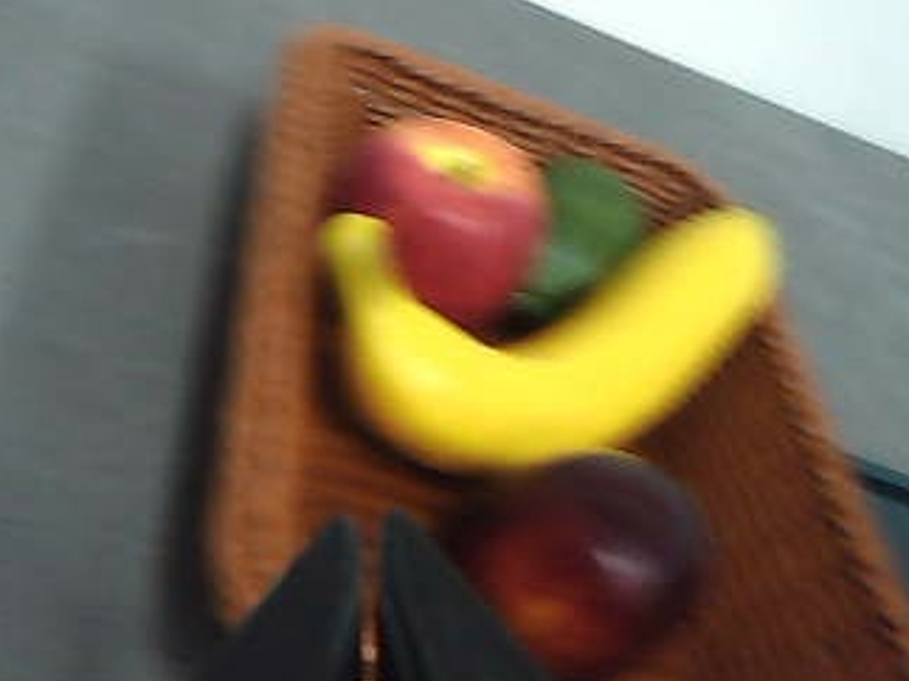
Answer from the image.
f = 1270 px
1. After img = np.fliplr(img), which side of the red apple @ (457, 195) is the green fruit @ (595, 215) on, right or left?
left
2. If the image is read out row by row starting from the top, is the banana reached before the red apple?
no
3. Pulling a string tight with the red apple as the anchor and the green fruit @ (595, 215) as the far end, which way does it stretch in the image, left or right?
right
